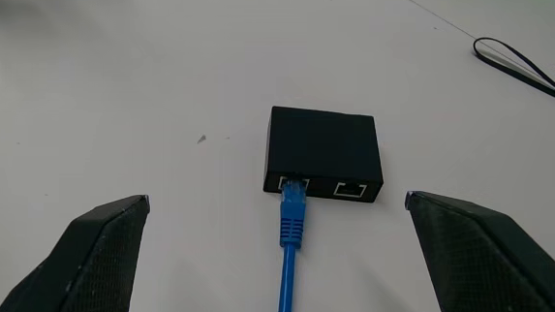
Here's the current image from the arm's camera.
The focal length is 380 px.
Input: What would you say the width of the small black box is?
Output: approx. 2.1 inches
Input: Can you tell how far the small black box is from the camera?
Output: approx. 7.4 inches
